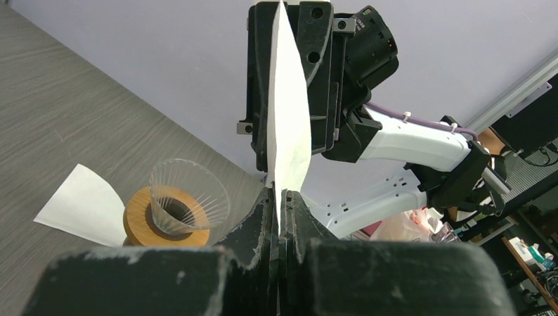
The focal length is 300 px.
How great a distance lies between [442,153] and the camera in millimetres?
418

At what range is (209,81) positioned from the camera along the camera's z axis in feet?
2.366

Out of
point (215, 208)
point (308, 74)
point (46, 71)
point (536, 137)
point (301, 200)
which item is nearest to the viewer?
point (301, 200)

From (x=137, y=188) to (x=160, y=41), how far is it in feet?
1.148

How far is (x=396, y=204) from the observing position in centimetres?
48.0

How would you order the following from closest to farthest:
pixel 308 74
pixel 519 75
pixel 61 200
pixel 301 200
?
pixel 301 200, pixel 308 74, pixel 61 200, pixel 519 75

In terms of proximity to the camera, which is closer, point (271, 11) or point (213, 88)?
point (271, 11)

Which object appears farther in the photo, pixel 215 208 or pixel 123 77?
pixel 123 77

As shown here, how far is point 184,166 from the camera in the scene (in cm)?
36.4

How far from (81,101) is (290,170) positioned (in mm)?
609

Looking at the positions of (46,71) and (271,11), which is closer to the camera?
(271,11)

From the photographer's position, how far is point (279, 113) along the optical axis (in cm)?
14.0

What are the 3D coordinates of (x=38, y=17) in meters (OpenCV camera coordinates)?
(-0.541, -0.315, 0.689)

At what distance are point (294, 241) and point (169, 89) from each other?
0.735 metres

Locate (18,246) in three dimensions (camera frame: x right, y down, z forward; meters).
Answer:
(-0.315, 0.107, 0.373)

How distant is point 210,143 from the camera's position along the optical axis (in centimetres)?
79.5

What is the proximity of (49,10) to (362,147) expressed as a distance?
75.9 centimetres

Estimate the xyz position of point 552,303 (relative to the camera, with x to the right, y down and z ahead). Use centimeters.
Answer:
(190.9, 101.5, 205.7)

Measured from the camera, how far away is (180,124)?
781 millimetres

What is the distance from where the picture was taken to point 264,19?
200 mm

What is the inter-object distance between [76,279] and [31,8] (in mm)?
905

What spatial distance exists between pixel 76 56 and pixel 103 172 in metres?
0.336

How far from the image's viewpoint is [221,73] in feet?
2.325
